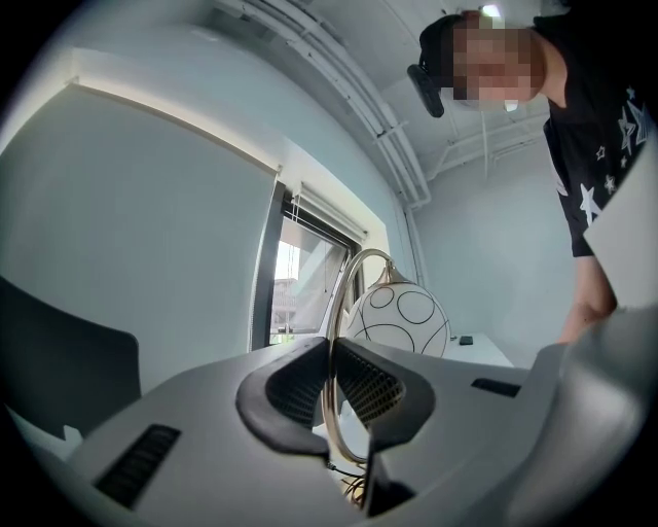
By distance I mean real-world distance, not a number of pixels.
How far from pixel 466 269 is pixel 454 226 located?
0.613 metres

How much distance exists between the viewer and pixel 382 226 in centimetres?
112.6

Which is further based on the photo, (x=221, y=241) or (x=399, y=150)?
(x=399, y=150)

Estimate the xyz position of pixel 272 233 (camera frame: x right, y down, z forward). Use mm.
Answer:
(-247, -133, 666)

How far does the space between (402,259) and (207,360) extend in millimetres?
1453

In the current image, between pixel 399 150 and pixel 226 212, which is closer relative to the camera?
pixel 226 212

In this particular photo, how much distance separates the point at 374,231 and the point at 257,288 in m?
0.950

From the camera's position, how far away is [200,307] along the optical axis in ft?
1.085

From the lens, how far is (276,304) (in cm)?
69.7

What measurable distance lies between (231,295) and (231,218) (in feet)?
0.815

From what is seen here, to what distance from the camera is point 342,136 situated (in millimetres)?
1055

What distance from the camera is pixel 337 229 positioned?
1.001 meters

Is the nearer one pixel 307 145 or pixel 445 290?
pixel 307 145

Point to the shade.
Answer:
(396, 319)

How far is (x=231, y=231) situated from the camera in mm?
444

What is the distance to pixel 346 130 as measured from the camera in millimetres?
1205

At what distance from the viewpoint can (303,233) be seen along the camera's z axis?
0.945m

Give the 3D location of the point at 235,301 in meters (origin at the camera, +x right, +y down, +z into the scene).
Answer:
(-0.269, 0.112, 0.408)
